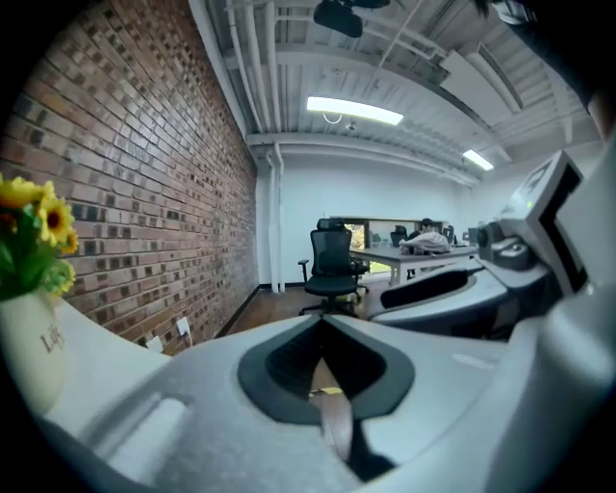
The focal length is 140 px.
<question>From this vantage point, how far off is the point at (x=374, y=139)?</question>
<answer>approximately 227.4 centimeters</answer>
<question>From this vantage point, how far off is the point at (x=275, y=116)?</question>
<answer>approximately 144.4 centimeters</answer>
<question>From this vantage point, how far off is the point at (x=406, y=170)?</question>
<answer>approximately 276.7 centimeters</answer>
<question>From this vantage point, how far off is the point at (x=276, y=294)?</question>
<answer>approximately 217.4 centimeters</answer>
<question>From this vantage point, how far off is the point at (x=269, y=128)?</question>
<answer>approximately 167.1 centimeters</answer>
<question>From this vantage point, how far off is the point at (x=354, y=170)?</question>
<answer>approximately 260.5 centimeters</answer>
